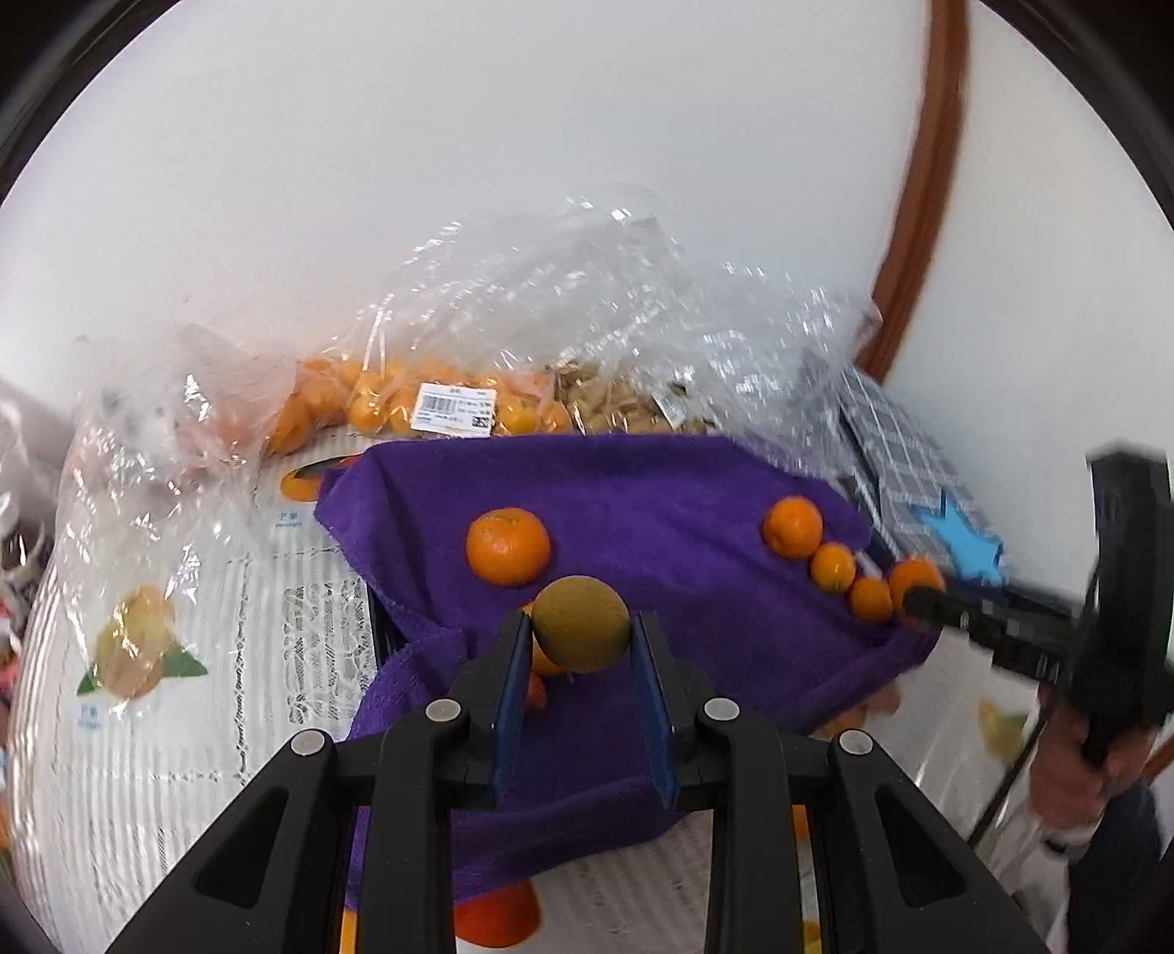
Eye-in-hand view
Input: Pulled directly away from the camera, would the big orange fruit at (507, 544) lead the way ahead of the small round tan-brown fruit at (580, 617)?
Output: yes
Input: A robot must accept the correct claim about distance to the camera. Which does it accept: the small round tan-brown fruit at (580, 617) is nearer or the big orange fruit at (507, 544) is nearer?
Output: the small round tan-brown fruit is nearer
